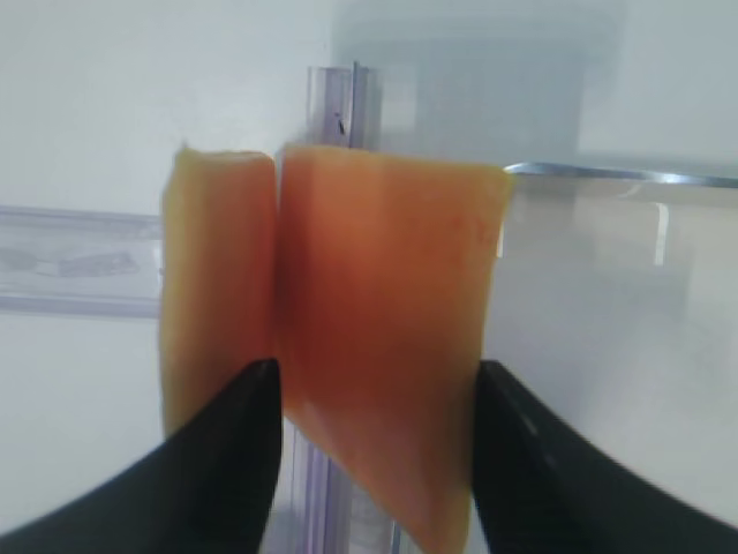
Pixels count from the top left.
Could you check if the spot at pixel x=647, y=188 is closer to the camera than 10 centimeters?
no

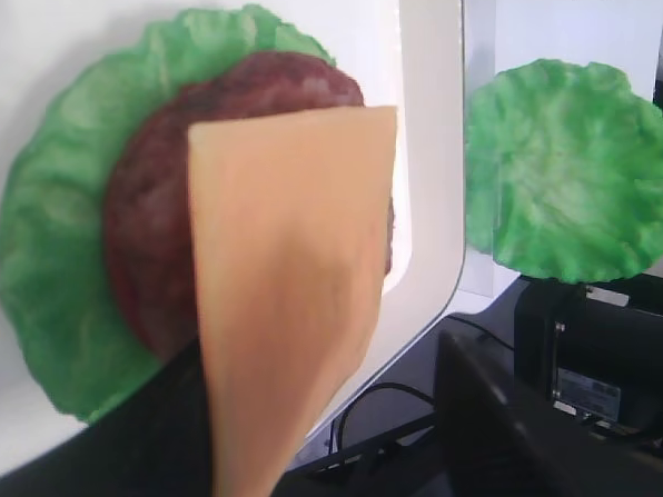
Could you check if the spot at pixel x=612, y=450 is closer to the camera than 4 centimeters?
no

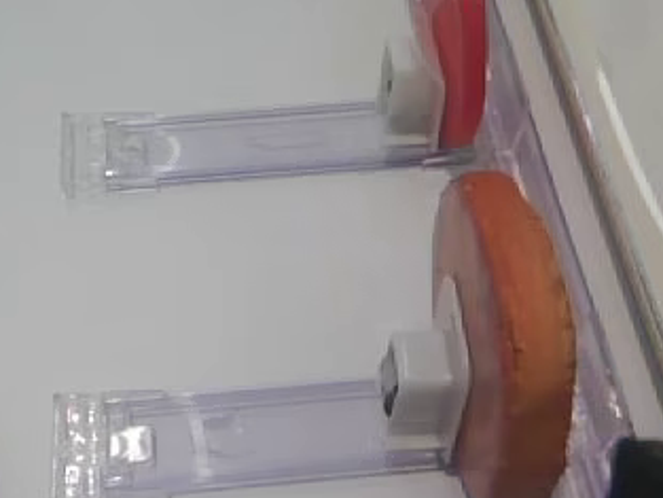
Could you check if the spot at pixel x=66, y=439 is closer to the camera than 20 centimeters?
no

